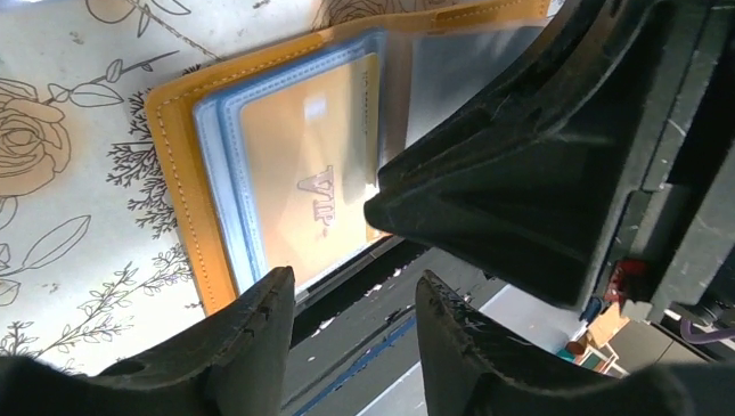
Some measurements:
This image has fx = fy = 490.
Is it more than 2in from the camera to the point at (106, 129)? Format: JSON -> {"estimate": true}
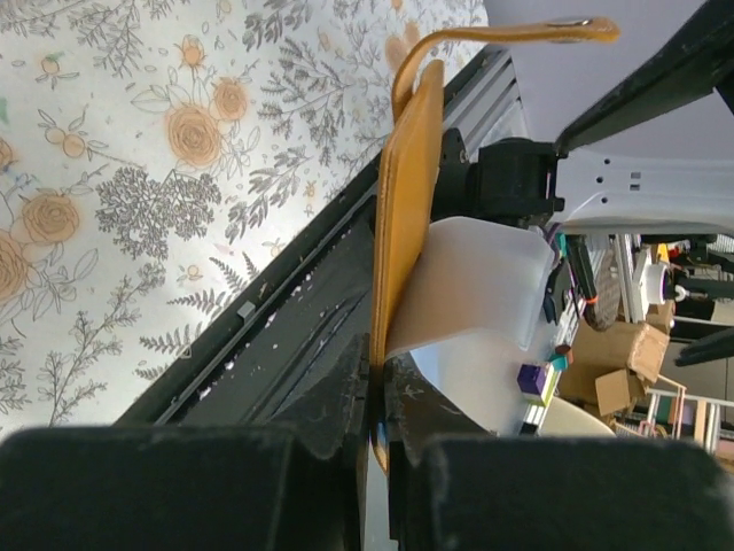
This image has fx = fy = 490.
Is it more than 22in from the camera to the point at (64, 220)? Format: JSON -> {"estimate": false}
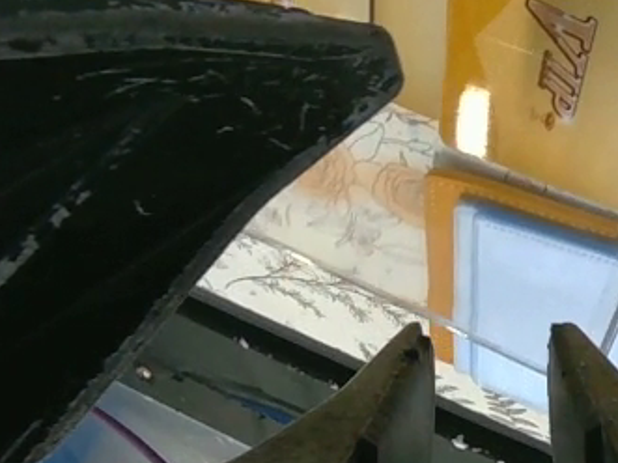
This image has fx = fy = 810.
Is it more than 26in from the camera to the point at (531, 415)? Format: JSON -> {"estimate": false}
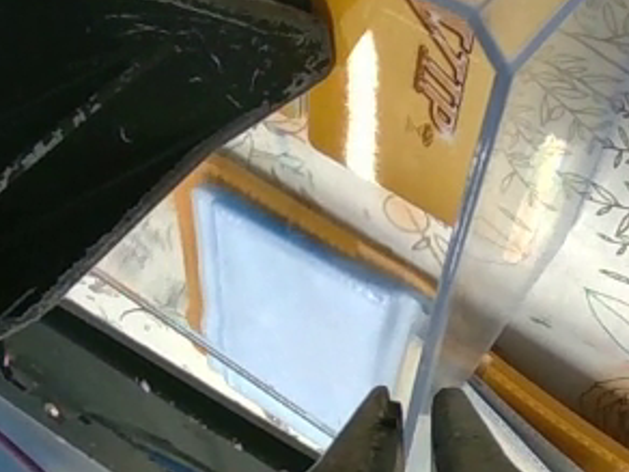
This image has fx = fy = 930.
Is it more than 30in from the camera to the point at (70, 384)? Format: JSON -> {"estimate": false}
